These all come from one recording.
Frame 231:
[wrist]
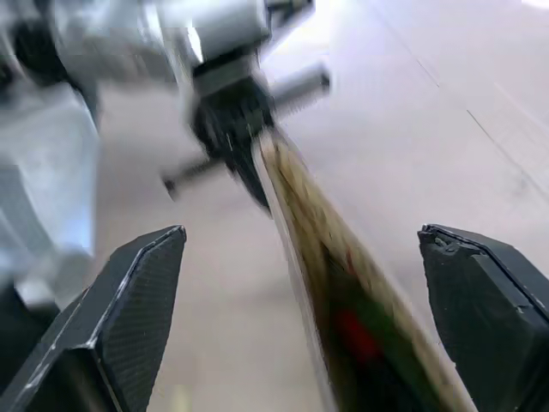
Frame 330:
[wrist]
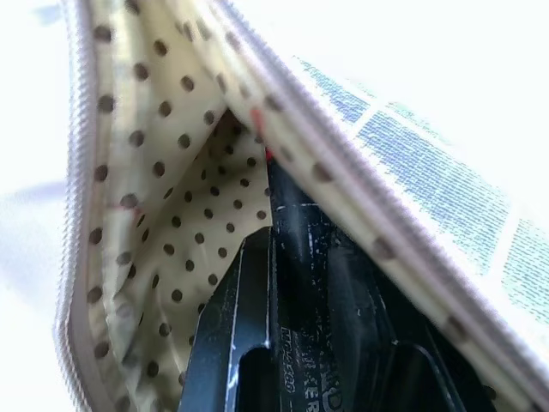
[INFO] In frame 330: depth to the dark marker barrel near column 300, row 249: 8.2 cm
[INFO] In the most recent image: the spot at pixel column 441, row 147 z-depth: 8.2 cm
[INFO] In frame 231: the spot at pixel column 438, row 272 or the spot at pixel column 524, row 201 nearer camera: the spot at pixel column 438, row 272
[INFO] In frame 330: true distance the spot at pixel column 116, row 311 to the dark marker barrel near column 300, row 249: 4.4 cm
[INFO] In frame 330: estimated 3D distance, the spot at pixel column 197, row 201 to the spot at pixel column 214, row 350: 5.6 cm
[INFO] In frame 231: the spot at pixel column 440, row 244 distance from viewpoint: 9.0 cm
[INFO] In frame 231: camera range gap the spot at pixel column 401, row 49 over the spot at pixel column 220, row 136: 25.1 cm
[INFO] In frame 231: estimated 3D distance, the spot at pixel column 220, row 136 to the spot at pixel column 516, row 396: 16.5 cm
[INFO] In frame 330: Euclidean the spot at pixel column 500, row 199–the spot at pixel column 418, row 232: 3.7 cm
